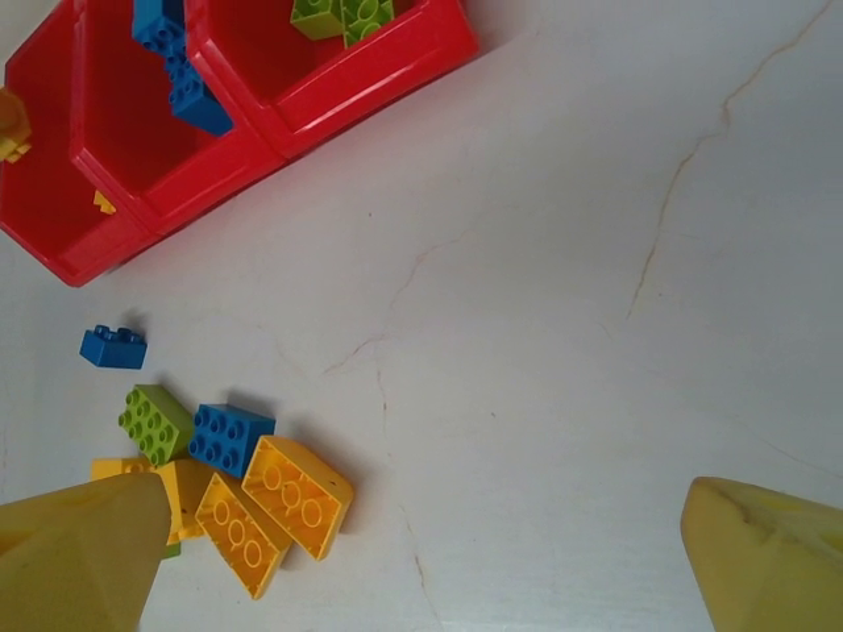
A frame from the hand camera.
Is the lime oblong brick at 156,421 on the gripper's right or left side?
left

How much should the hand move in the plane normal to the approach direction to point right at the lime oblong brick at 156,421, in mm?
left 170 mm, down 134 mm

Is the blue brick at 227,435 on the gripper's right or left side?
left

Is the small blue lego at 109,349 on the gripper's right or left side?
left

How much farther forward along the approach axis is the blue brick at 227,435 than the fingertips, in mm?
155 mm

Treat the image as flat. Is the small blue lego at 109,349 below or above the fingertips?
above

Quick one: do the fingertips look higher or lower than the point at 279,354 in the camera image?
lower

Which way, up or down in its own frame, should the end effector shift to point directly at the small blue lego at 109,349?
down

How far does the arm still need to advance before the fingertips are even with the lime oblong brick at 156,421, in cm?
19.0 cm

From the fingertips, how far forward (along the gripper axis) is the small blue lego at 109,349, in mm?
241 mm

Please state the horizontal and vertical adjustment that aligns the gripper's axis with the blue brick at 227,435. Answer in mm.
left 109 mm, down 115 mm

